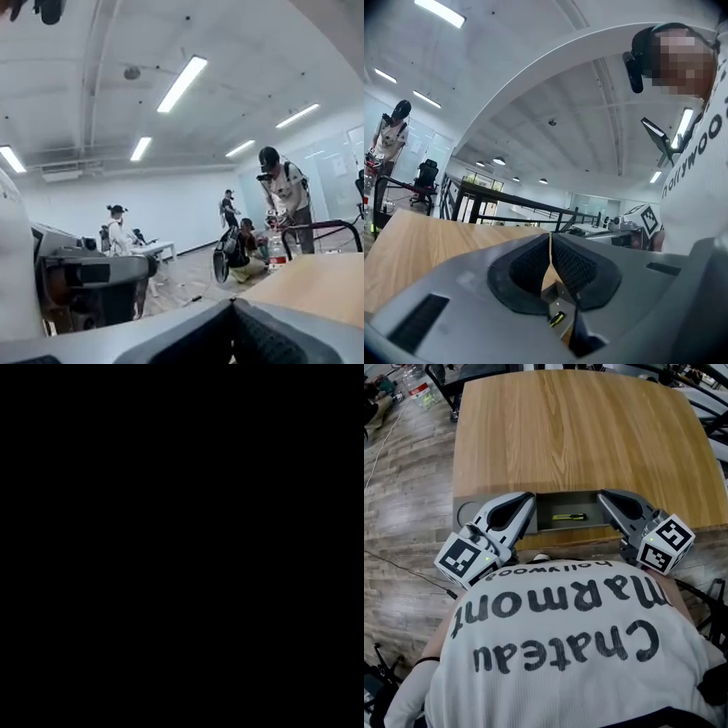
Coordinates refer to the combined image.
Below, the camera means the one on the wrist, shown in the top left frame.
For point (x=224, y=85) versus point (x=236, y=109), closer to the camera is point (x=224, y=85).
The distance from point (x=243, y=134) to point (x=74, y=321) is 671 centimetres.
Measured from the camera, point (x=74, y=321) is 20 centimetres away.
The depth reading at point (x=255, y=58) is 316 centimetres.
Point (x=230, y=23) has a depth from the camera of 246 centimetres.
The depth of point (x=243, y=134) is 630 centimetres.
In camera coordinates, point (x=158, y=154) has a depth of 592 centimetres.
